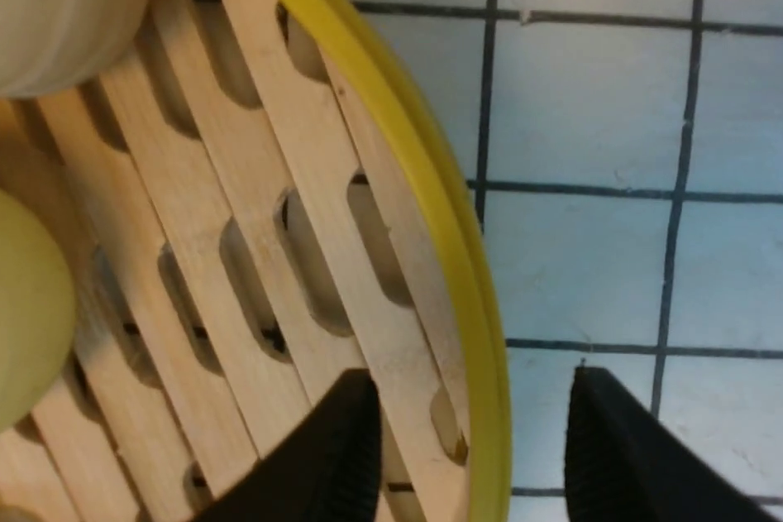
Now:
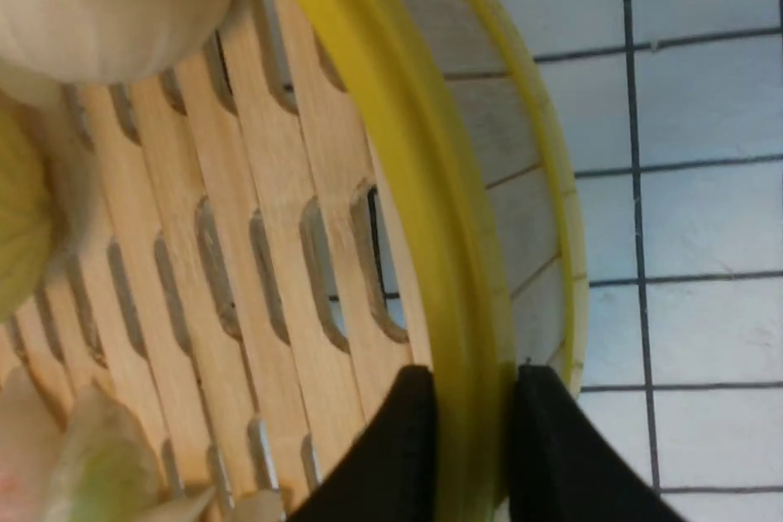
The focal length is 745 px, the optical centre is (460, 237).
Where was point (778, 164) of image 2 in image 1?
[665, 204]
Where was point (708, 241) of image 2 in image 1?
[565, 297]
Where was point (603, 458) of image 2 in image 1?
on the gripper
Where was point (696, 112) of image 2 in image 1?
[571, 118]
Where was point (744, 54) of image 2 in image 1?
[641, 49]
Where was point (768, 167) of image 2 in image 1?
[652, 206]
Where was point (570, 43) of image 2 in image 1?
out of view
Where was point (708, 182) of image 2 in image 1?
[576, 217]
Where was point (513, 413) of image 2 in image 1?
on the gripper
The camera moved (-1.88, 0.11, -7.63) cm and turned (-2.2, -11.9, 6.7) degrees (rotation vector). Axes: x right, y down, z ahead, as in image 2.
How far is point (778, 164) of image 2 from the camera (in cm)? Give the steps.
Same point in image 1: (665, 204)
Lens distortion: small
Without the rotation = (665, 204) rotated by (2.2, 11.9, -6.7) degrees = (837, 136)
Disparity in x = 837 - 778 = 59 px
Pixels from centre = 837 - 460 = 377 px
Depth = (focal length × move right - pixels from centre × move ahead) / disparity = (745 × (-1.88) - 377 × (-7.63)) / 59 = (-1400.6 - (-2876.51)) / 59 = 1475.91 / 59 = 25.0 cm
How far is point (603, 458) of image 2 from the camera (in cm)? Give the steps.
Same point in image 1: it moves with the camera, so can't triangulate
Estimated depth ≈ 8.7 cm
